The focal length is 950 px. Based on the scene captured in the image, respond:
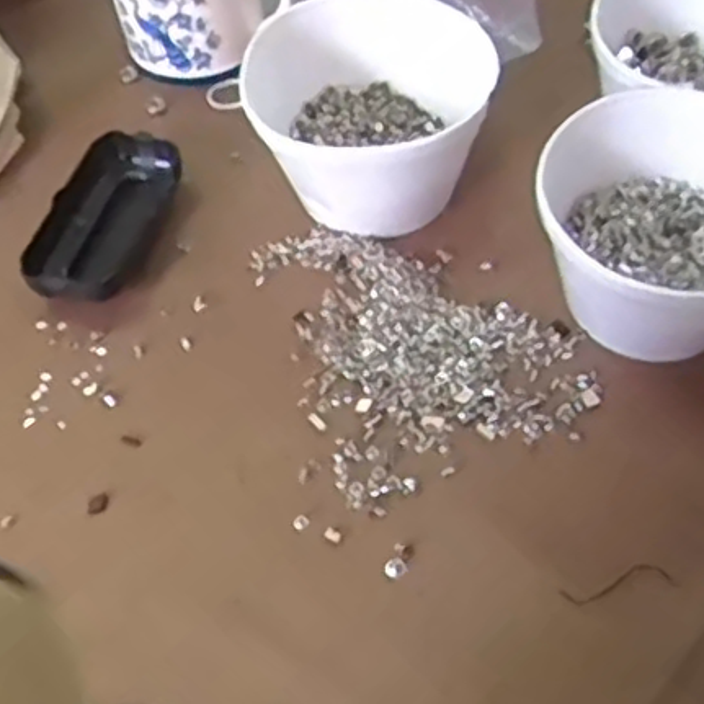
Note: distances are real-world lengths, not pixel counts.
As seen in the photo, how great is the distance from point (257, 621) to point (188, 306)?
175 millimetres

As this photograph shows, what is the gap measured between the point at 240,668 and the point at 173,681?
0.026 metres

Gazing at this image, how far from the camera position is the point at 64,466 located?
45.3 cm

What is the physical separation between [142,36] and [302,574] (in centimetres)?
35.0

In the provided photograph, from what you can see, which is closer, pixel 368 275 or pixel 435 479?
pixel 435 479

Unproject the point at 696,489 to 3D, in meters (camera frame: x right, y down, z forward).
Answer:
(0.160, 0.064, 0.431)

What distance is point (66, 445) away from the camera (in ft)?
1.508

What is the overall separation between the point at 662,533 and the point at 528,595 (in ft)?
0.227

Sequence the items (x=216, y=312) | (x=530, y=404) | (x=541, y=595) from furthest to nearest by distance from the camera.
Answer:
(x=216, y=312), (x=530, y=404), (x=541, y=595)

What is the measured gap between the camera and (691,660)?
1.247 feet

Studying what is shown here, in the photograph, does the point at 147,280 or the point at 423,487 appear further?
the point at 147,280

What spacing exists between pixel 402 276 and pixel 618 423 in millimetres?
135

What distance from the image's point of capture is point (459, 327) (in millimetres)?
479

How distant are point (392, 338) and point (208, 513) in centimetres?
12.3

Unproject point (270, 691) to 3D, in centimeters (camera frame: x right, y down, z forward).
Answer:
(-3.2, 13.6, 38.4)

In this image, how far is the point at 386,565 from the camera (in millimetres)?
413

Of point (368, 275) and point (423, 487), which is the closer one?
point (423, 487)

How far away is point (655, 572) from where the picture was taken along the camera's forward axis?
1.322ft

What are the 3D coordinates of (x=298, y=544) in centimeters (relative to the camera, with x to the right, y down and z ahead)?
(-2.4, 8.5, 42.3)

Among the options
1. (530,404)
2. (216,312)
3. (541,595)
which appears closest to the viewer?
(541,595)

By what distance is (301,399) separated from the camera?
0.465m

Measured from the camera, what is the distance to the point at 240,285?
0.510 metres

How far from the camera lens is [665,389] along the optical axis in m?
0.472
